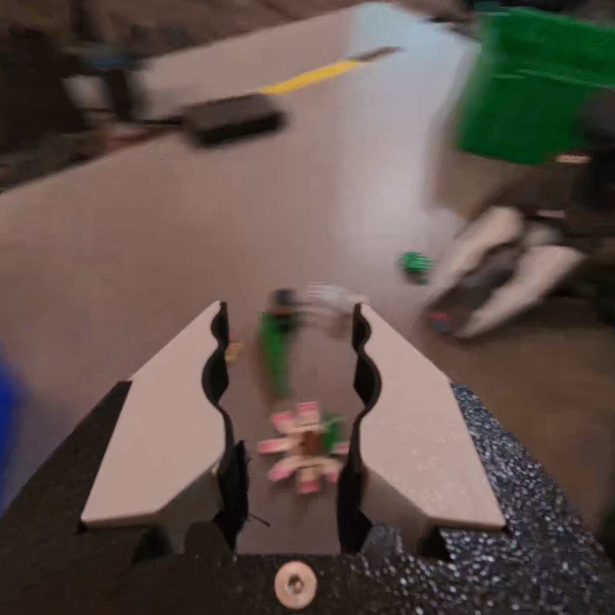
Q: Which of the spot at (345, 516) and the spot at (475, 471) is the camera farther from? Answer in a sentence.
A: The spot at (345, 516) is farther.
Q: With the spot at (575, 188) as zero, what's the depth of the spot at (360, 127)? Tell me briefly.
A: 0.235 metres farther.
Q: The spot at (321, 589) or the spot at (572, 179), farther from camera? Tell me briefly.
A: Farther: the spot at (572, 179)
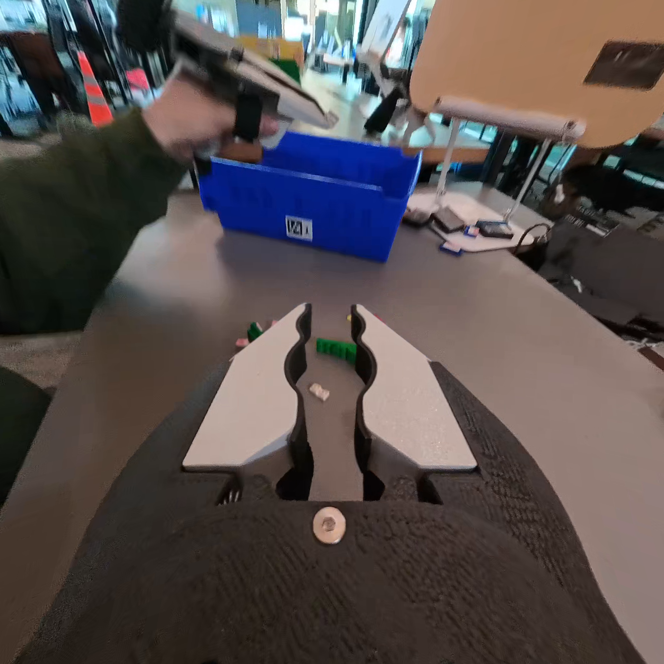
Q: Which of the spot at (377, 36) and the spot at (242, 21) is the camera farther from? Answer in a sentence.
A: The spot at (242, 21) is farther.
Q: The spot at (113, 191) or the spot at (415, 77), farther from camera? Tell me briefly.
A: Farther: the spot at (415, 77)
